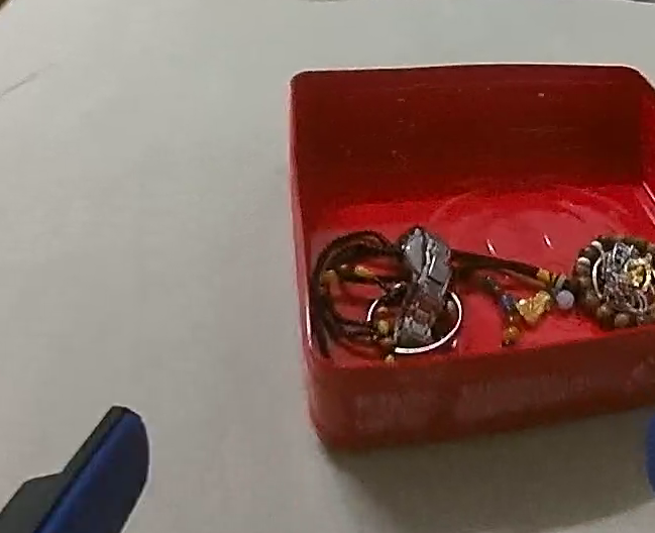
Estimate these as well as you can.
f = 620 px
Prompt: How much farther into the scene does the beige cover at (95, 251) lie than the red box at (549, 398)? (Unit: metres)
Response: ~0.108 m

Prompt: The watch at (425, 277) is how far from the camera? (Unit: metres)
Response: ~0.315 m

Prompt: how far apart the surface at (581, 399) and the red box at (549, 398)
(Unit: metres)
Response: ~0.019 m

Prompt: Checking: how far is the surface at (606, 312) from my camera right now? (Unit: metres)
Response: ~0.314 m

